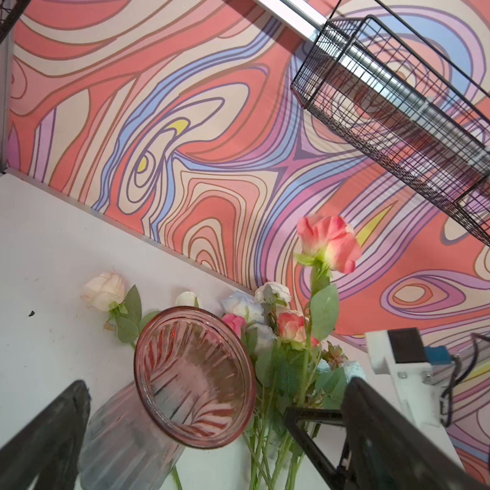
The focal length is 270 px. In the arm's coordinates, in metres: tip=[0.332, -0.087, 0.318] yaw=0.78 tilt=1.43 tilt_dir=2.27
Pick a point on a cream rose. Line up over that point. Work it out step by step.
Cream rose: pixel (104, 290)
Going straight down, the gripper lands: below the picture
Offset right in the picture ≈ -0.037 m
Offset up in the picture ≈ 0.241 m
Picture right, in the arm's axes = (cos(yaw), sin(yaw)) = (cos(0.78), sin(0.78)) = (0.711, 0.703)
Picture up, in the arm's axes = (-sin(yaw), cos(yaw)) = (-0.703, 0.711)
Move = offset right * picture right + offset up * picture up = -0.037 * (0.711, 0.703) + 0.241 * (-0.703, 0.711) = (-0.196, 0.145) m
New position = tip + move = (0.332, -0.087) + (-0.196, 0.145) = (0.136, 0.058) m
Distance to move = sqrt((-0.196)^2 + 0.145^2) = 0.244 m
Lined up already (within 0.02 m)? 0.244 >= 0.02, so no
